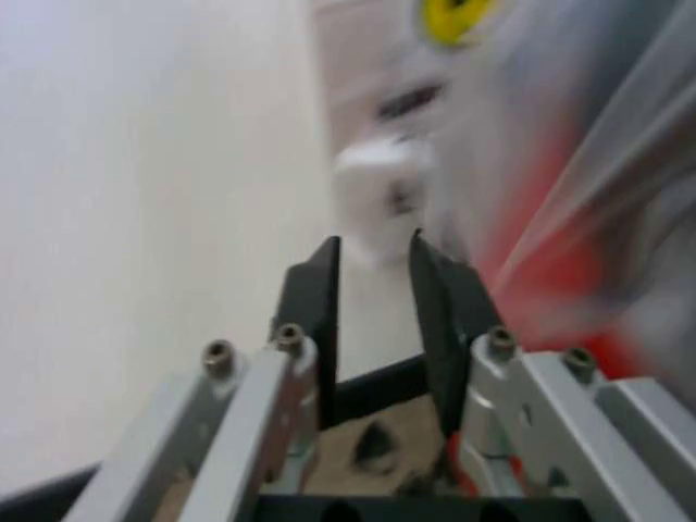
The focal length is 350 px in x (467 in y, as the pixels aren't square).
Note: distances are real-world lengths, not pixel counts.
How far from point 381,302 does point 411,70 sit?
0.206 metres

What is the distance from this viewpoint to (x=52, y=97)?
12.31 inches

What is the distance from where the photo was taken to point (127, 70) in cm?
31.6

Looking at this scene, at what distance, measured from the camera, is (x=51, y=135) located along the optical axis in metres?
0.322

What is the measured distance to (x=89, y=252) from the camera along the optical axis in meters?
0.362

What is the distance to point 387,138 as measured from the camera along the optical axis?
0.348m

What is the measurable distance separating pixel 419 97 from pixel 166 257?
29.0 centimetres

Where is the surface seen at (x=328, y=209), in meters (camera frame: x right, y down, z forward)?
(-0.019, -0.044, 0.392)

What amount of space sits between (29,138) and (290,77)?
24.1 cm

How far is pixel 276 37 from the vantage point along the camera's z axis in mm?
329

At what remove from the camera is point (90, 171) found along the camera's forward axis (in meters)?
0.337

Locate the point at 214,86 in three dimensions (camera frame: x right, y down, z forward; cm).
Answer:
(-12.5, -12.5, 33.3)

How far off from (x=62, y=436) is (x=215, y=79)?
0.377 metres

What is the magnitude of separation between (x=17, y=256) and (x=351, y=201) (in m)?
0.337

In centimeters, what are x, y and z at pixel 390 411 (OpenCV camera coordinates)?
(6.2, 15.5, 49.1)

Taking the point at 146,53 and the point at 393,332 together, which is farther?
the point at 393,332

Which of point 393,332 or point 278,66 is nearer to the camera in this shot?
point 278,66

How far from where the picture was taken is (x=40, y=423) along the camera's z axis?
41.6 cm

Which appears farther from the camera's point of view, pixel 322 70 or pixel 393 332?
pixel 393 332

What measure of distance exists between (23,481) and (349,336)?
428 mm

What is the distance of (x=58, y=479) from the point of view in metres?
0.445
